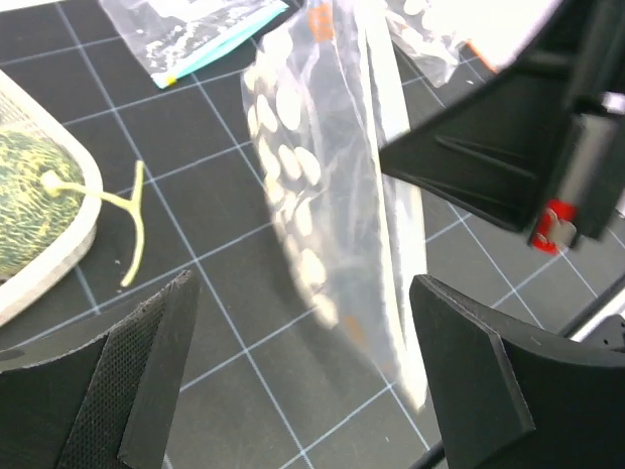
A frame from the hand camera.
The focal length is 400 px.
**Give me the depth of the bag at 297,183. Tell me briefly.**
Seen from the camera, the bag at 297,183 lies at a depth of 26.7 cm.

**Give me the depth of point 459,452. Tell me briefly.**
Seen from the camera, point 459,452 lies at a depth of 10.4 cm.

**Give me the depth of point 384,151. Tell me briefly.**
Seen from the camera, point 384,151 lies at a depth of 19.7 cm.

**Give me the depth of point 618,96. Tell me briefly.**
Seen from the camera, point 618,96 lies at a depth of 12.0 cm.

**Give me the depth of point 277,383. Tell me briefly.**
Seen from the camera, point 277,383 lies at a depth of 38.6 cm.

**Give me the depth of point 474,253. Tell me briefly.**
Seen from the camera, point 474,253 lies at a depth of 49.6 cm.

